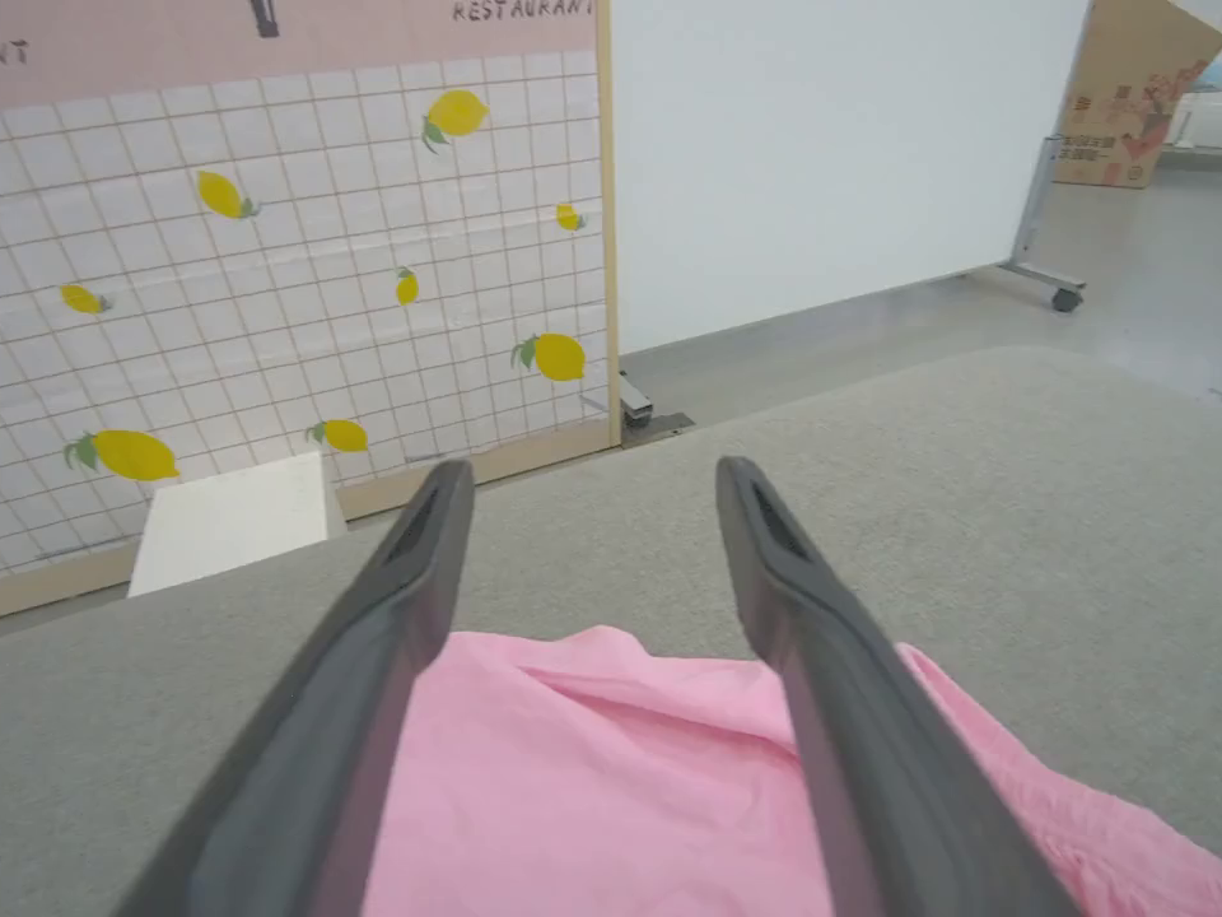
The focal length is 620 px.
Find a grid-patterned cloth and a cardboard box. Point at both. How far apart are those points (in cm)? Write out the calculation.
Grid-patterned cloth: pixel (257, 339), depth: about 77.8 cm
Cardboard box: pixel (1151, 46), depth: about 208.0 cm
Difference across the image: about 275.7 cm
Depth difference = 208.0 - 77.8 = 130.2 cm
Distance = sqrt(difference across the image^2 + depth difference^2) = sqrt(275.7^2 + 130.2^2) = 304.9 cm
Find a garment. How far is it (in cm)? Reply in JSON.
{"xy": [597, 797], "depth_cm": 25.3}
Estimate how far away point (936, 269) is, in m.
1.442
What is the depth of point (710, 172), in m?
1.097
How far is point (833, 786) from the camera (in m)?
0.064
